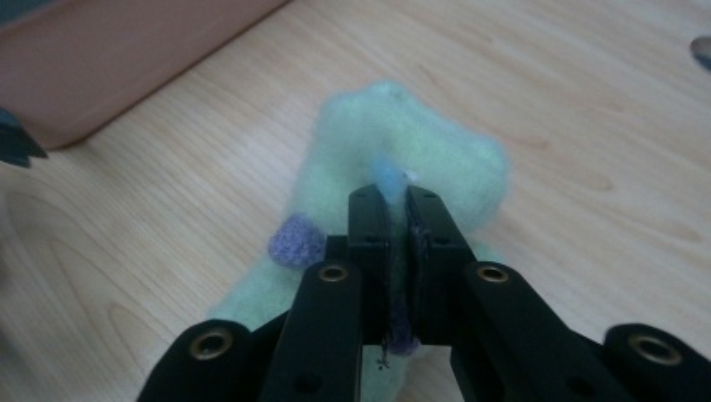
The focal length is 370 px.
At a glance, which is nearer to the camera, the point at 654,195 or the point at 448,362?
the point at 448,362

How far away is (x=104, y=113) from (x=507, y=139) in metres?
0.236

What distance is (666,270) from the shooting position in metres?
0.190

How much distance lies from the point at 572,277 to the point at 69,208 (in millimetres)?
262

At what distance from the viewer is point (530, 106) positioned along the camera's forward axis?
0.238 metres

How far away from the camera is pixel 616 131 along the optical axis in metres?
0.232

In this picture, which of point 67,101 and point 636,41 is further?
point 636,41

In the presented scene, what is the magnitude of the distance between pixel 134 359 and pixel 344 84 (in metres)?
0.188

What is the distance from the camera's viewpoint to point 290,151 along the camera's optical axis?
0.211 metres

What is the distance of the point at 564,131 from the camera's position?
22.9 centimetres

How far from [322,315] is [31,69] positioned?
19.0cm

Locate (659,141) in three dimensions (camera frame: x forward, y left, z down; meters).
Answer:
(0.230, -0.194, -0.038)

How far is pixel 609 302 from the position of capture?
7.13 inches

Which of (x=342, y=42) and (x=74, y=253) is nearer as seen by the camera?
(x=74, y=253)

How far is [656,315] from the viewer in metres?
0.179

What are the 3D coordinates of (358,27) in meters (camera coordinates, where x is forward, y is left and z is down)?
(0.263, -0.002, -0.125)

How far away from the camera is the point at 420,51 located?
0.255m

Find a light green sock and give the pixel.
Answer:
[403,151]
